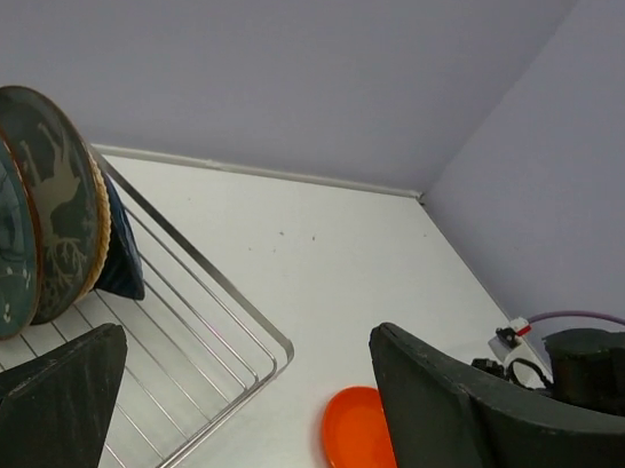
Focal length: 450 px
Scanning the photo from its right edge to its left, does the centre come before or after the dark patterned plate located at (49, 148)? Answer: before
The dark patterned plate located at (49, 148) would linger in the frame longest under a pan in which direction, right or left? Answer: left
